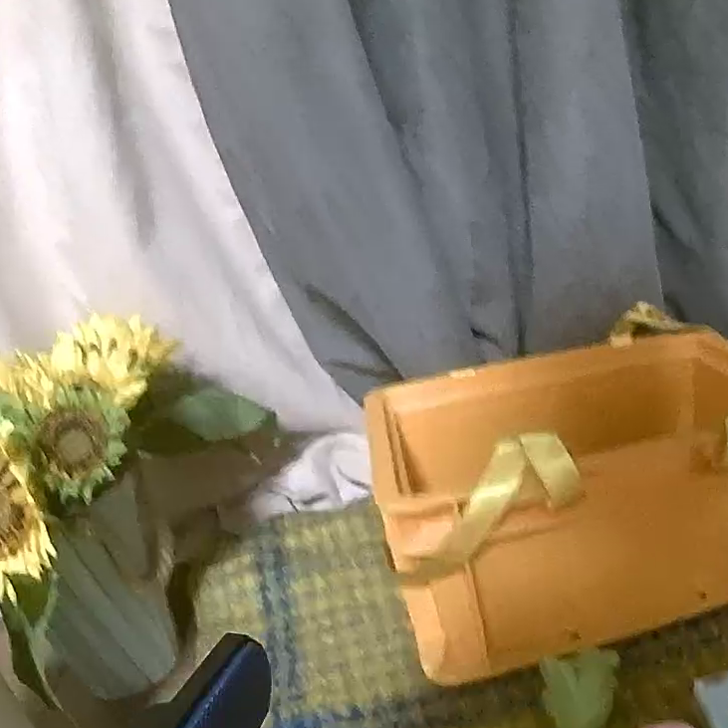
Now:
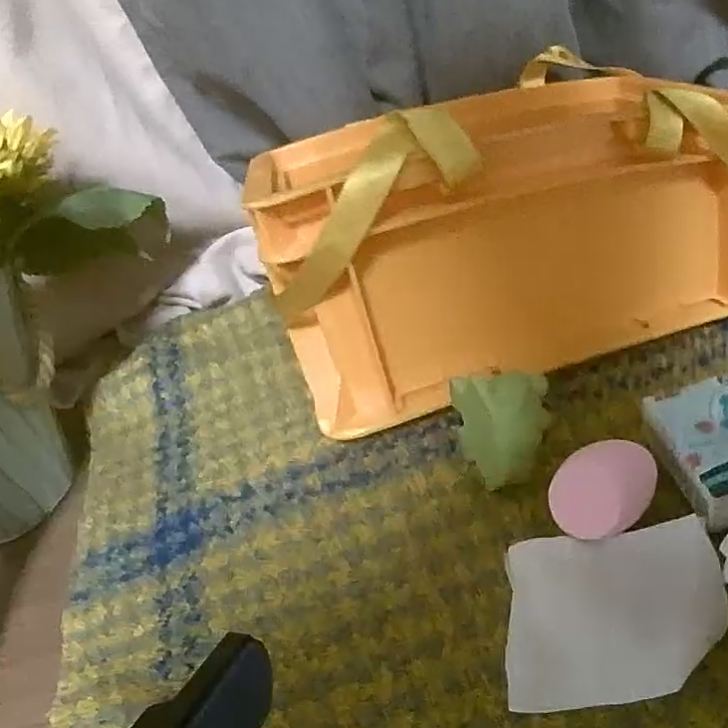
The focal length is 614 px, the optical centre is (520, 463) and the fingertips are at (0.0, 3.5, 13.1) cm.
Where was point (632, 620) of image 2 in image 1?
out of view
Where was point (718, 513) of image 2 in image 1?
out of view
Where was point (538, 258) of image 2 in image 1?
[620, 550]
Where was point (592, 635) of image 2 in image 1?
out of view
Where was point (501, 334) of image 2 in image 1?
[583, 609]
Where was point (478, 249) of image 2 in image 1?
[571, 544]
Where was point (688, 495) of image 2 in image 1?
out of view
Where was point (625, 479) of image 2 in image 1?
out of view
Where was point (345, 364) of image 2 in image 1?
[450, 624]
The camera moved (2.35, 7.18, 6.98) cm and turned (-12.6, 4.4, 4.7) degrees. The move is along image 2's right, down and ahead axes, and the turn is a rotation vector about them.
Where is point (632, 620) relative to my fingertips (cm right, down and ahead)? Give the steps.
In image 1: out of view, so can't triangulate
Estimated depth: about 20.7 cm
Right of the camera: about 3.9 cm
Down from the camera: about 5.5 cm
From the fingertips = (right, down, depth) - fingertips = (3.9, 5.5, 20.7) - (0.0, 3.5, 13.1) = (3.9, 2.0, 7.6) cm
Between the fingers? no
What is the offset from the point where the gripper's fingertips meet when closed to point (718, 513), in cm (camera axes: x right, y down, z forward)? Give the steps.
In image 1: out of view, so can't triangulate
Estimated depth: about 23.2 cm
Right of the camera: about 7.8 cm
Down from the camera: about 1.9 cm
From the fingertips = (right, down, depth) - fingertips = (7.8, 1.9, 23.2) - (0.0, 3.5, 13.1) = (7.8, -1.6, 10.1) cm
Between the fingers? no
